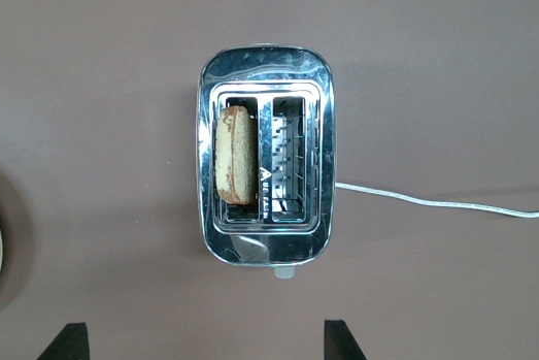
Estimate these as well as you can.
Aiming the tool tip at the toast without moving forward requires 1.7 centimetres to the right and 6.0 centimetres up.
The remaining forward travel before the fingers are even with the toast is 25.9 centimetres.
